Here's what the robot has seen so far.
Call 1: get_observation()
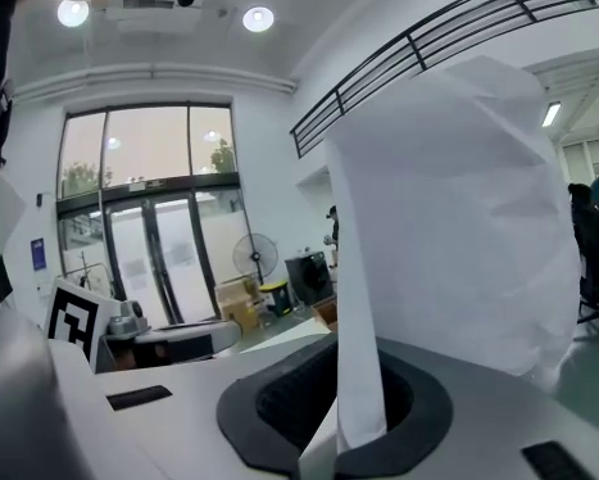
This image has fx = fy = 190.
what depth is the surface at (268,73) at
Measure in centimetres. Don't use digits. Three hundred eighty-four centimetres.
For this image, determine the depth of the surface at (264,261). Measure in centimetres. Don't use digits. Three hundred sixty centimetres.
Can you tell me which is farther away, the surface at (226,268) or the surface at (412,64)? The surface at (226,268).
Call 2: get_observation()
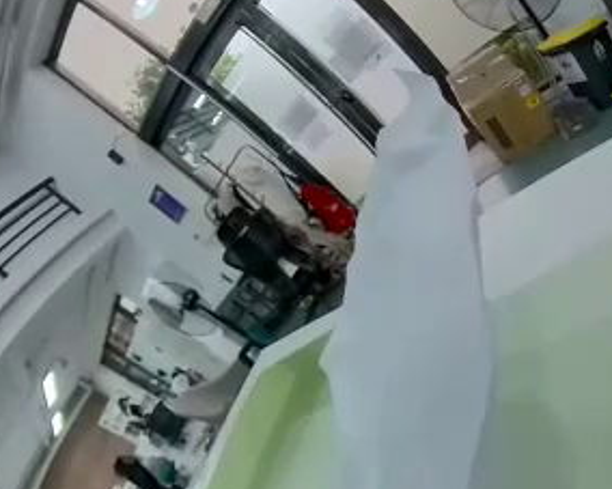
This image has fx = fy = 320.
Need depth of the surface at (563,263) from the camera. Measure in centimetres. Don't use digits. Eighteen centimetres.
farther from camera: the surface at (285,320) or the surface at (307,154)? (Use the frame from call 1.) The surface at (307,154).
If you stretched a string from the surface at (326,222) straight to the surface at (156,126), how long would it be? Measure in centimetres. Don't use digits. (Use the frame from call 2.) Two hundred twenty-four centimetres.
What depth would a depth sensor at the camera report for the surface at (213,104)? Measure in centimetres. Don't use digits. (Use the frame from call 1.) Three hundred eighty-four centimetres.
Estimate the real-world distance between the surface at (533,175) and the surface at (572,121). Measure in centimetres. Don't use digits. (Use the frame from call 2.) Fifty-five centimetres.
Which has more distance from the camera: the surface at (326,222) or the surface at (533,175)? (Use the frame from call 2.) The surface at (326,222).
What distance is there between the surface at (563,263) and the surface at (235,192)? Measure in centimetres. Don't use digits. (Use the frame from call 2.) Three hundred thirty-six centimetres.
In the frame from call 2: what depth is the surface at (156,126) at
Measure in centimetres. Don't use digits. Three hundred seventy-seven centimetres.
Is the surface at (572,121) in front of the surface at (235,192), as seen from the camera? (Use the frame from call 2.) Yes.
